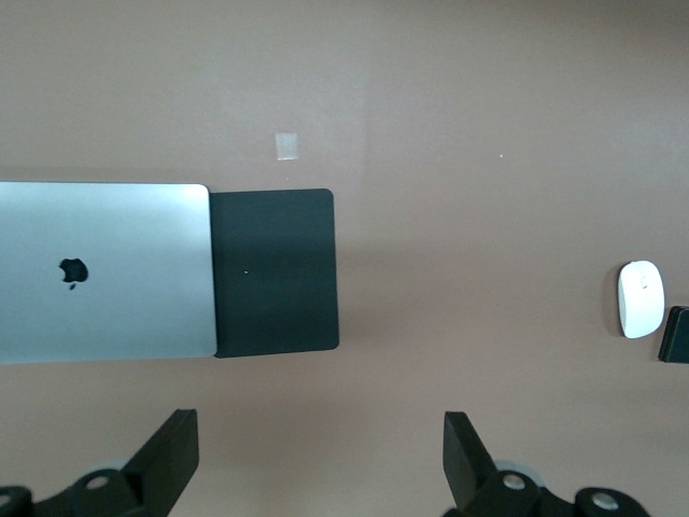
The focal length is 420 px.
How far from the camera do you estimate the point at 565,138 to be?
1.734 ft

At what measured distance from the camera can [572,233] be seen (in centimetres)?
55.6

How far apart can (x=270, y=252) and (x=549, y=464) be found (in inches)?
20.63

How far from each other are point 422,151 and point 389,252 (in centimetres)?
13.1

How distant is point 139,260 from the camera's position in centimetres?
47.9

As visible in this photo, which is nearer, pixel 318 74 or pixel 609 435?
pixel 318 74

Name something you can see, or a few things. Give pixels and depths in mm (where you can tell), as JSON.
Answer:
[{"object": "mouse", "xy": [640, 298], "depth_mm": 566}, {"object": "phone", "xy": [676, 334]}]

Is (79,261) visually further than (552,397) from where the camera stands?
No

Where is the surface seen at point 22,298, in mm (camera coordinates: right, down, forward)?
(-372, 41, 472)

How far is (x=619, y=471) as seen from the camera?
646 mm

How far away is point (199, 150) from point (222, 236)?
0.334ft

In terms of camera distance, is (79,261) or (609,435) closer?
(79,261)

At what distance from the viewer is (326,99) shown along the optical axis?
48.3cm

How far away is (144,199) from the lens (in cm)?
46.8

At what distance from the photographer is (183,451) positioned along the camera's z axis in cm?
13.9

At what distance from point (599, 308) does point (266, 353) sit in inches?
18.28

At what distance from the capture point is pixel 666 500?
2.193 feet

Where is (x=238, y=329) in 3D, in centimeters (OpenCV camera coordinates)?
(-13.7, 8.2, 52.1)
